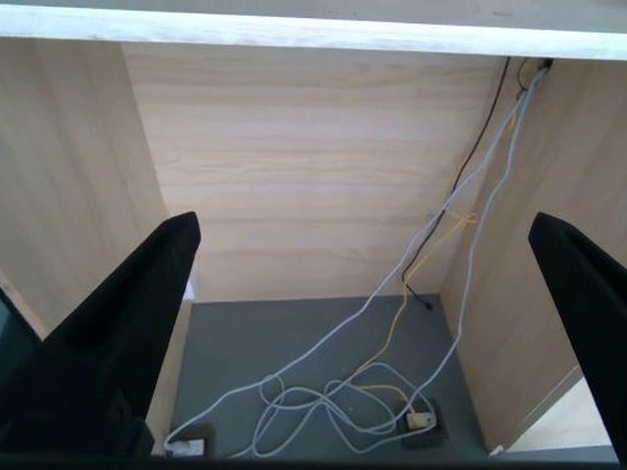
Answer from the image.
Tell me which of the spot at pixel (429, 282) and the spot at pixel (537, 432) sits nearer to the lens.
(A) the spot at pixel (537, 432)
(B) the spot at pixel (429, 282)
A

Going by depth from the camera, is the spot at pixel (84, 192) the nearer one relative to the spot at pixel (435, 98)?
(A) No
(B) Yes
B

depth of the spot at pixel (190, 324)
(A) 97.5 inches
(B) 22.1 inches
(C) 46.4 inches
C

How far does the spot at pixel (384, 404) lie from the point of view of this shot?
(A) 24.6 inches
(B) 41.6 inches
B

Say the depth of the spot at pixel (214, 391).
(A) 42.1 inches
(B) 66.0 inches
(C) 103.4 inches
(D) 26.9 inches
A

